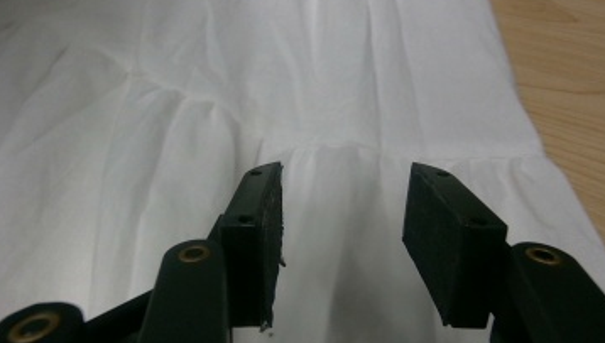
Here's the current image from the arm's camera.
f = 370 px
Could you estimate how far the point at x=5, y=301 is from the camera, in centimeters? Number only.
13.3

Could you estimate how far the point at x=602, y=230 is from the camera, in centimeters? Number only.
15.0

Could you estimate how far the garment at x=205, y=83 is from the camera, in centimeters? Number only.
19.4

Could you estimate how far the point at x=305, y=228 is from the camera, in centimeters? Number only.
14.8

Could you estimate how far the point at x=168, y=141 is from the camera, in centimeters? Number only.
17.0

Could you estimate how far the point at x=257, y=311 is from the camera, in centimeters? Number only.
7.7

